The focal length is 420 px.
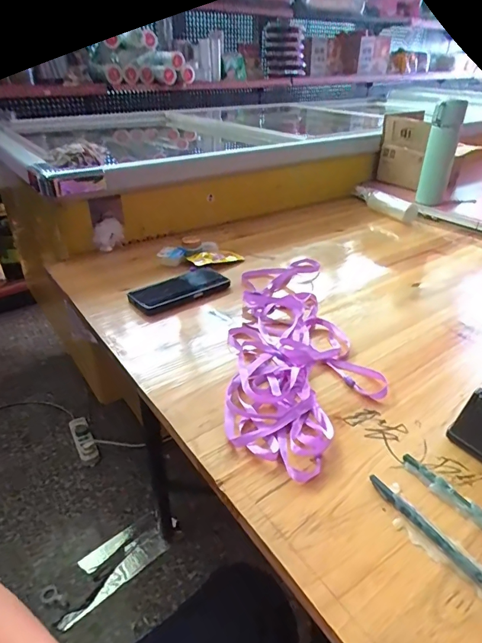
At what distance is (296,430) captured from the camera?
0.442 metres

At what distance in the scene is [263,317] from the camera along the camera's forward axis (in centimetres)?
64.0

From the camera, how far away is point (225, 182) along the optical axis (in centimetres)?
108.7

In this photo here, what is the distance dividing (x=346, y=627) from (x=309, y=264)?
1.995 feet

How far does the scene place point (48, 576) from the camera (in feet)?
3.357

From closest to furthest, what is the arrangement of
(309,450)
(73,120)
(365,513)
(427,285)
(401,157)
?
(365,513) < (309,450) < (427,285) < (401,157) < (73,120)

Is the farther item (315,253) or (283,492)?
(315,253)

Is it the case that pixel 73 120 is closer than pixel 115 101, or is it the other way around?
pixel 73 120

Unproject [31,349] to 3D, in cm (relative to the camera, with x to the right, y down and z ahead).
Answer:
(-107.2, 14.1, 217.3)

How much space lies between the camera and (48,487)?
50.53 inches

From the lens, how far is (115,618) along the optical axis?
3.238ft

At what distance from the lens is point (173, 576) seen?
40.96 inches

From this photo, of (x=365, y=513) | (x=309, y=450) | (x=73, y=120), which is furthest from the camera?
(x=73, y=120)

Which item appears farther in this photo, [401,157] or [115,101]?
[115,101]

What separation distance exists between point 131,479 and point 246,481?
3.274ft

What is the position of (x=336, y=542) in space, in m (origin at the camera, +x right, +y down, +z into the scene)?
(0.077, 0.180, 0.345)

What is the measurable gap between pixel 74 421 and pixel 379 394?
1.251 metres

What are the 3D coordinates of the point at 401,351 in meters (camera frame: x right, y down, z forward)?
(0.221, 0.042, 0.583)

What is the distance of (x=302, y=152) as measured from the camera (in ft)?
3.933

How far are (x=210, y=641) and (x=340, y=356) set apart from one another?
396mm

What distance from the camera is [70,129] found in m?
1.730

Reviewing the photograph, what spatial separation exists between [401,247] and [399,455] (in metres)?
0.628

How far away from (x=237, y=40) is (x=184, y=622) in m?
2.635
